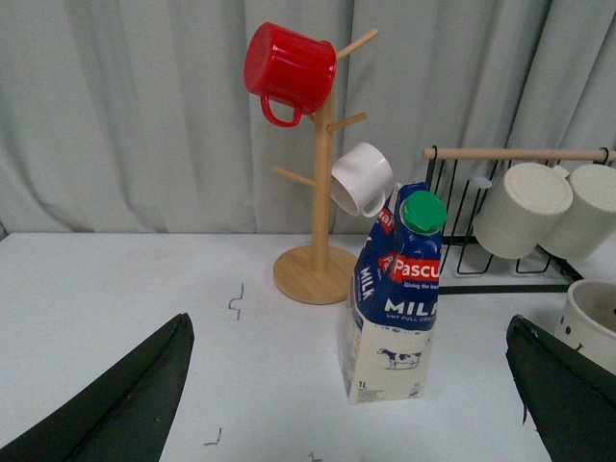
Calculate the end-effector-frame translation, excluding approach, that aligns the gripper with the cup. Answer in centimeters. Answer in JSON. Positive means right and down.
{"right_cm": 24.6, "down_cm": 16.8}

Is the gap between the fingertips and the milk smaller than 8.7 centimeters? Answer in JSON.
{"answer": false}

Robot, how far forward along the gripper's axis is the cup from your fingertips (centimeters)? Answer in JSON.
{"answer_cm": 17.9}

